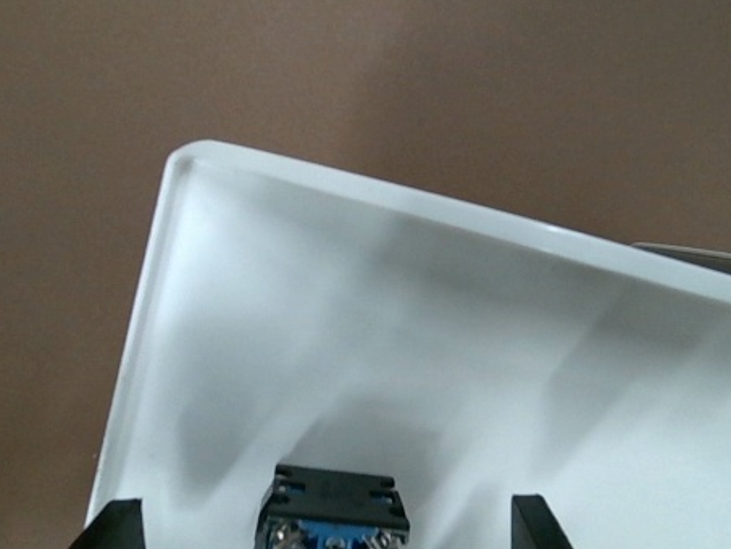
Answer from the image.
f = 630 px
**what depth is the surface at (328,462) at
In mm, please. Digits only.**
188

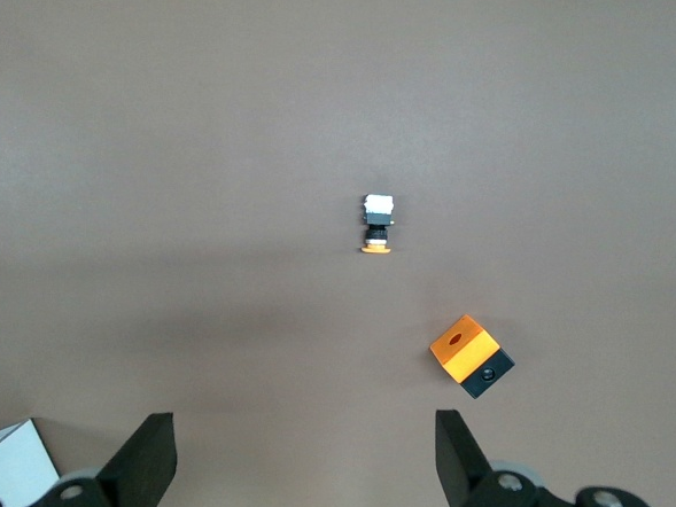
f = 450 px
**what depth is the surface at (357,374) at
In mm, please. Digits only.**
640

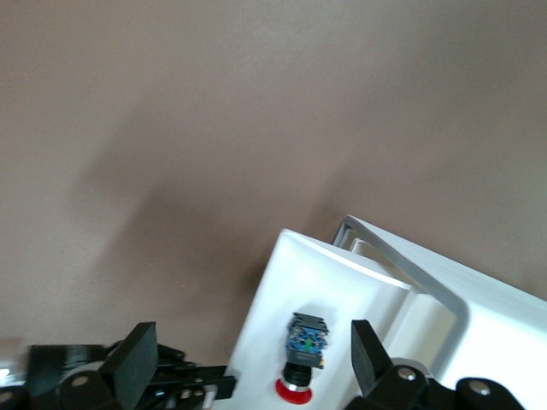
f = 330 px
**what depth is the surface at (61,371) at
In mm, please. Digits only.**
253

